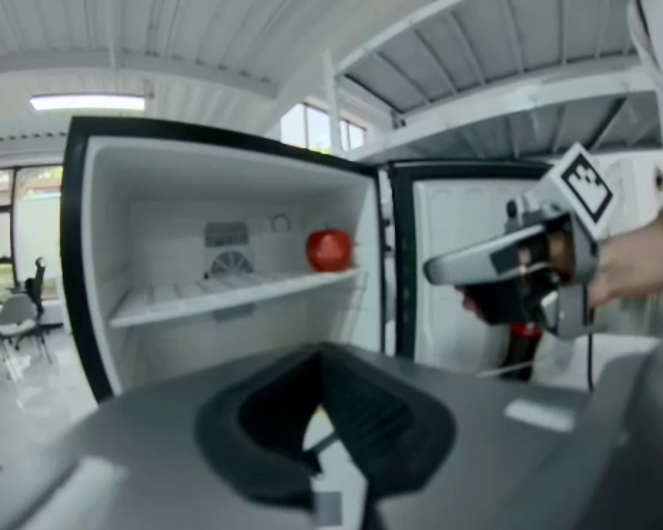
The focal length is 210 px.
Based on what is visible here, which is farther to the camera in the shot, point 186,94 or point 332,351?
point 186,94

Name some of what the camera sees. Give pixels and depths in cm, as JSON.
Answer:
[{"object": "red apple", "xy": [330, 250], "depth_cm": 32.7}]

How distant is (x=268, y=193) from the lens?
13.95 inches

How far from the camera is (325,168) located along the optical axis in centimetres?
27.5

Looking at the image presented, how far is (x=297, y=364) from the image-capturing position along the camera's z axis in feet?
0.303

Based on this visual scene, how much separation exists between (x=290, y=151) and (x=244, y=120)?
3.195 m

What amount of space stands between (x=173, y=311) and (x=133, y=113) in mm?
3381

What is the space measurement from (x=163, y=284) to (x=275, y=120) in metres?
2.736

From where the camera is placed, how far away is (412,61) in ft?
2.139

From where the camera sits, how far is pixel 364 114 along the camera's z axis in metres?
4.203

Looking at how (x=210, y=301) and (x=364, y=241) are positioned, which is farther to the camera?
(x=364, y=241)

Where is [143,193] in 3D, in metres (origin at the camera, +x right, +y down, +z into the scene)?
(-0.273, -0.098, 0.236)

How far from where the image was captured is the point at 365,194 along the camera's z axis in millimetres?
354

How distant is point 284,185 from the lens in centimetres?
32.6

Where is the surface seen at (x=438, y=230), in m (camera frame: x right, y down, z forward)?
(0.174, -0.053, 0.328)

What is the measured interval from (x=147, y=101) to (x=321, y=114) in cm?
372.7

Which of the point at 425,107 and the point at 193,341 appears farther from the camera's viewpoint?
the point at 425,107

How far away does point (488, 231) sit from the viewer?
1.053 feet
